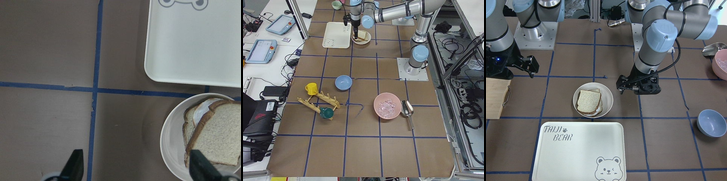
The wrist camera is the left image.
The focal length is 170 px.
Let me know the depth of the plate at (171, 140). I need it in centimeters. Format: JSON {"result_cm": 38.1}
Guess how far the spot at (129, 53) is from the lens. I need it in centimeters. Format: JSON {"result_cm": 36.5}
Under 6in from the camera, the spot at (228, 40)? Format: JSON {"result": false}
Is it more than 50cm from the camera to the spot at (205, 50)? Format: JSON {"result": false}
